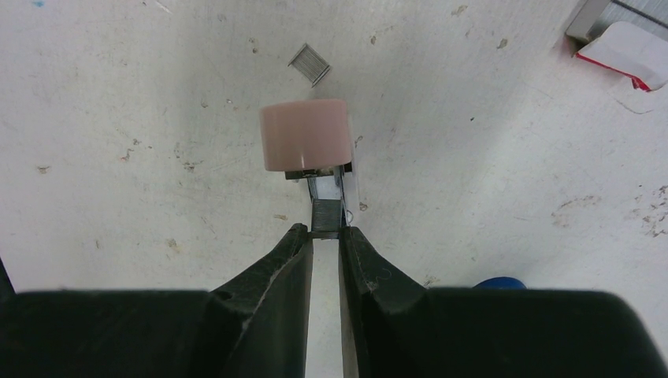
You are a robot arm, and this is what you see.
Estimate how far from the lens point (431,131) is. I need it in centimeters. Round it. Around 15 cm.
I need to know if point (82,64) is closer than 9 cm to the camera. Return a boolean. false
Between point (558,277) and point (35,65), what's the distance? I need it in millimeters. 290 mm or so.
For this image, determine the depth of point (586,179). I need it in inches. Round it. It's roughly 7 in from the lens.
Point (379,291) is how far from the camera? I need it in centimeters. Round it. Approximately 7 cm.
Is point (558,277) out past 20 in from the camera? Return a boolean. false
